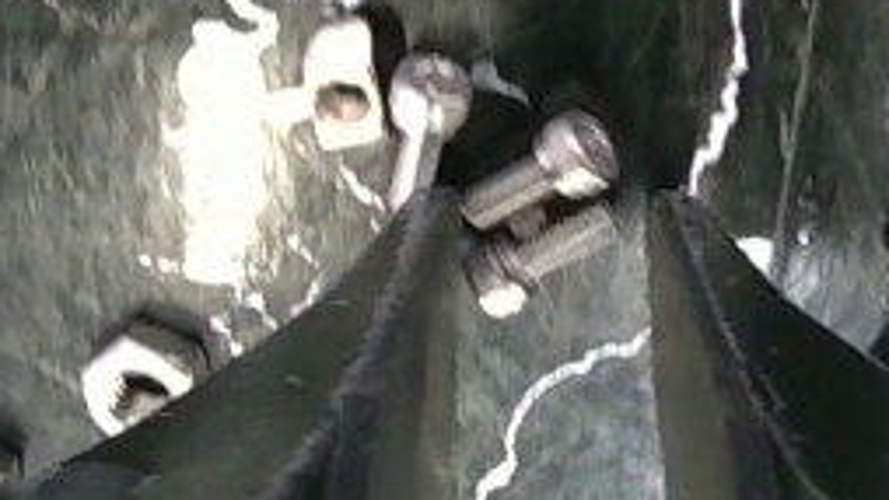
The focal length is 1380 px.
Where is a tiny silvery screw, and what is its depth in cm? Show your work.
Position in the image: (572, 155)
Edges: (473, 186), (610, 145)
Span in the image = √((610 - 473)² + (186 - 145)²) = 143 px
Actual span ≈ 1.6 cm
Distance = focal length × actual span / span in the image = 1380 × 1.6 / 143 = 15.4 cm
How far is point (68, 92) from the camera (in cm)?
15.0
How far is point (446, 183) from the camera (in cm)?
15.1
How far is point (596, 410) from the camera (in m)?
0.162
